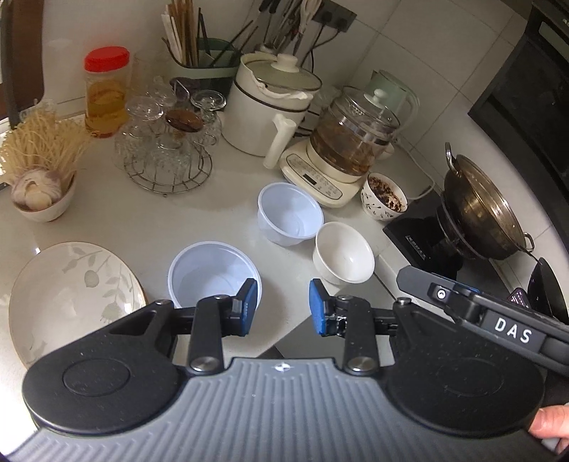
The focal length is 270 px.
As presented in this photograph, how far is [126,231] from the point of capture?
0.349 meters

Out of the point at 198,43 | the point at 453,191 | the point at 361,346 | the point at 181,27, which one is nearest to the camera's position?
the point at 361,346

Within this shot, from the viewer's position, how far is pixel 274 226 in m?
0.411

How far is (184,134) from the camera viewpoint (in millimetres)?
358

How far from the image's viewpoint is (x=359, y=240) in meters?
0.475

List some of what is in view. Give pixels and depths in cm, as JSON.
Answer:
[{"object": "white countertop", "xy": [142, 220], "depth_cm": 37.2}, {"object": "white ceramic bowl", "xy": [344, 253], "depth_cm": 49.4}]

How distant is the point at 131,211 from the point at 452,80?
107.0 centimetres

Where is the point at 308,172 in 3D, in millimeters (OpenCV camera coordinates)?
(51, -109, 551)

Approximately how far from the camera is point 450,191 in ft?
2.002

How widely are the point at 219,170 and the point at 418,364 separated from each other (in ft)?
1.629

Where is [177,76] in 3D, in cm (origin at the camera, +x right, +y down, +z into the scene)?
(-21.3, -29.6, 44.5)

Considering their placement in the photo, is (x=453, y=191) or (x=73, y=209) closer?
(x=73, y=209)

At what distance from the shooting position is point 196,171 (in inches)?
18.61

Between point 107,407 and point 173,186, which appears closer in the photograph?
point 107,407

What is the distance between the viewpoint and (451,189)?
0.604 meters

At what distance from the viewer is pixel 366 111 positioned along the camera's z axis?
1.502 ft

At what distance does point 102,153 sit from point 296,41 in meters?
0.515

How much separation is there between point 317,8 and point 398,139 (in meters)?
0.659
